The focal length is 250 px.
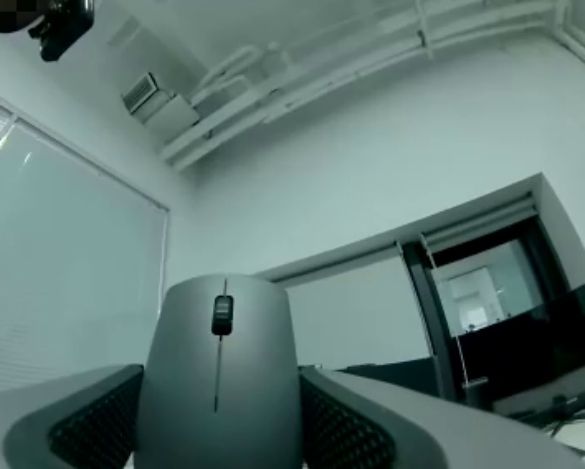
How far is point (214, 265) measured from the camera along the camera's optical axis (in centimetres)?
163.1

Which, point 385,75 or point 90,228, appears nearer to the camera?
point 90,228

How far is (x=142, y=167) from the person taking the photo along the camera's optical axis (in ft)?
5.001

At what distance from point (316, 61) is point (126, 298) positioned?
1.778m

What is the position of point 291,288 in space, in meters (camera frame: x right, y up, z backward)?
(0.001, -0.324, -1.513)

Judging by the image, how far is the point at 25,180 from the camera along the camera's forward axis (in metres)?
0.731

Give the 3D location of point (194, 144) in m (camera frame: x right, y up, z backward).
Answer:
(-0.738, 0.722, -1.798)

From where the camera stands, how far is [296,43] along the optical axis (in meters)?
1.756

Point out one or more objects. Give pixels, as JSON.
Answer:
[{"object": "grey mouse", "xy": [218, 403]}]

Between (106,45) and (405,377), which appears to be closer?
(405,377)

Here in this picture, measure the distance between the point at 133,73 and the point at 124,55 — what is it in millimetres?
180

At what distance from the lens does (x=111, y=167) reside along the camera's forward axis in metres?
1.242

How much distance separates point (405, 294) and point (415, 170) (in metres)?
0.651

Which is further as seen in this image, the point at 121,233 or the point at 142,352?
the point at 121,233

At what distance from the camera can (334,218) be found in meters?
1.427

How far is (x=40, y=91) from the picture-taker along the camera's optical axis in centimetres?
85.9

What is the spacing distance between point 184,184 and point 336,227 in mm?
1314

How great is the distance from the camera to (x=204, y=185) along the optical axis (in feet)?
6.741
